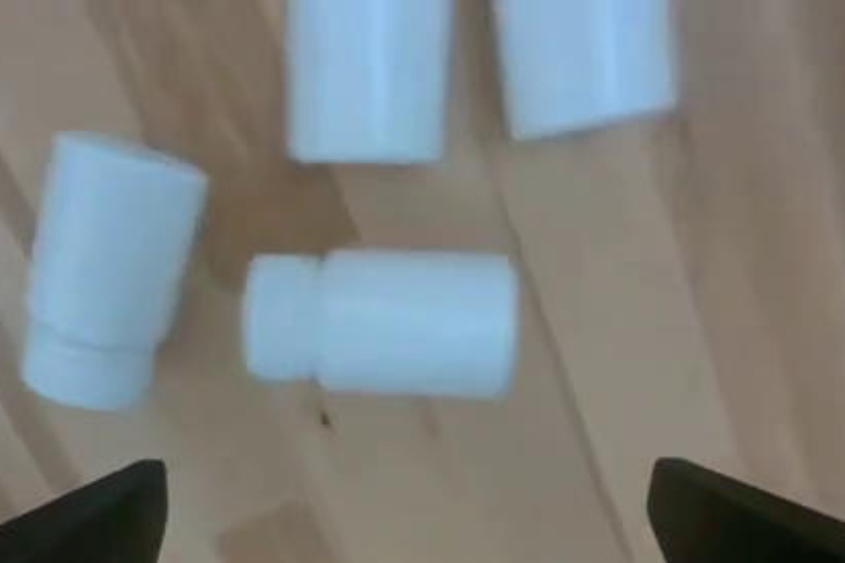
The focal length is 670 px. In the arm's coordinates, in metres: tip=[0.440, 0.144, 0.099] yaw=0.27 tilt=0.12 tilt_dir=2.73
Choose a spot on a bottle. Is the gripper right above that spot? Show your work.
Bottle: at (370, 319)
Going straight down, the gripper lands at: (413, 369)
Offset right in the picture ≈ -0.012 m
Offset up in the picture ≈ 0.014 m
Picture right, in the arm's axes = (cos(yaw), sin(yaw)) = (cos(0.27), sin(0.27)) = (0.964, 0.267)
Picture up, in the arm's axes = (-sin(yaw), cos(yaw)) = (-0.267, 0.964)
Move = offset right · picture right + offset up · picture up = -0.012 · (0.964, 0.267) + 0.014 · (-0.267, 0.964) = (-0.015, 0.010) m
New position = tip + move = (0.440, 0.144) + (-0.015, 0.010) = (0.425, 0.154) m
Distance to move = √((-0.015)² + 0.010²) = 0.018 m
Lined up (within 0.02 m)? 0.018 < 0.02, so yes
